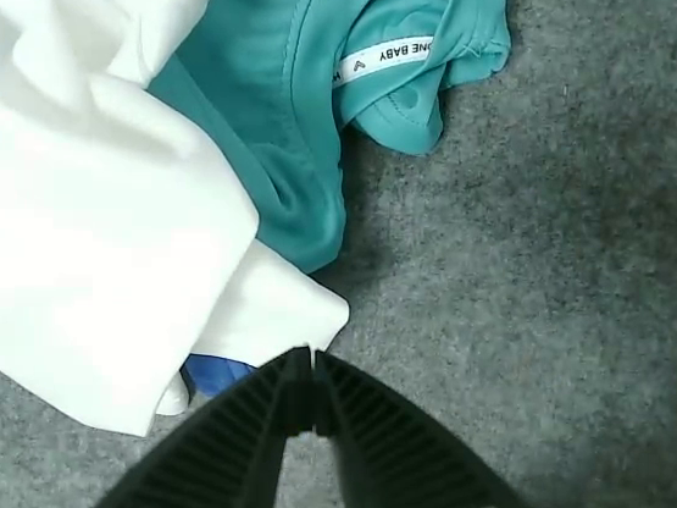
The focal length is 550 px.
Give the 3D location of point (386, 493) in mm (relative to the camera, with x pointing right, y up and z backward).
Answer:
(7, -37, -84)

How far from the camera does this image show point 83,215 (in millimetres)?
164

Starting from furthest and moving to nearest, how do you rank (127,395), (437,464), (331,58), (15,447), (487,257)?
(15,447) → (487,257) → (331,58) → (127,395) → (437,464)

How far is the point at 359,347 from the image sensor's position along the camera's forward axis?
0.261 metres

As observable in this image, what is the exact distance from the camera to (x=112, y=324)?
18.7 cm

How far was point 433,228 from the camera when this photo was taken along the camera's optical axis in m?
0.255

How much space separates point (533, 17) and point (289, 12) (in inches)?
4.41

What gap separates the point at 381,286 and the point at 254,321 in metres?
0.071

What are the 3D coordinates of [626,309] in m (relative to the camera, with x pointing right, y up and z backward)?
(0.126, -0.024, -0.240)

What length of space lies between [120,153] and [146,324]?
59 mm

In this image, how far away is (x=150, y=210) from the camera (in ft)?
0.531

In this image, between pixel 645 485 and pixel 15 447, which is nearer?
pixel 645 485

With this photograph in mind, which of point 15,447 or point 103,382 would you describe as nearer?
point 103,382

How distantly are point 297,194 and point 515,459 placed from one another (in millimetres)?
154

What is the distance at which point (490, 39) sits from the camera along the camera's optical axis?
0.220m

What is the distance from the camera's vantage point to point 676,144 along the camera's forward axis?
23.7cm

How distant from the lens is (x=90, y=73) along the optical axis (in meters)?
0.166

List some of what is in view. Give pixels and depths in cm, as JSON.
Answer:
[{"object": "white shirt", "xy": [79, 219], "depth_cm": 16.5}, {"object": "teal shirt", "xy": [287, 110], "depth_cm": 22.6}]
